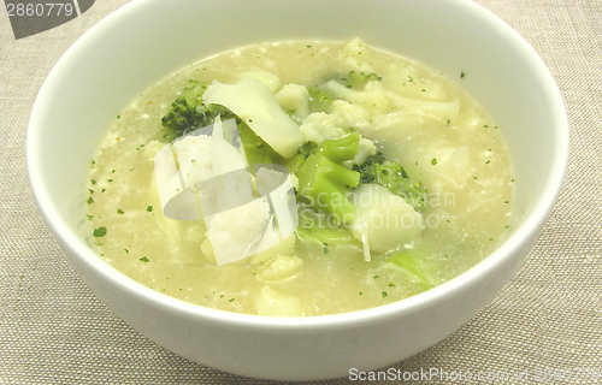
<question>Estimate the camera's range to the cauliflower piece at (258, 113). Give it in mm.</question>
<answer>234</answer>
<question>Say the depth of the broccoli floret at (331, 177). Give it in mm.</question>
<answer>225</answer>
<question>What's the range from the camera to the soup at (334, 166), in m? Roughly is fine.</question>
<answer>0.22</answer>
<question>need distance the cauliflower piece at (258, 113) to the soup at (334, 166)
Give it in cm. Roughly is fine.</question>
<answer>3</answer>
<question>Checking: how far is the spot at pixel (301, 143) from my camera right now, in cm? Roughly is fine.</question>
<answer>23</answer>
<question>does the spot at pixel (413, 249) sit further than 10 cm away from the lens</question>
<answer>Yes</answer>
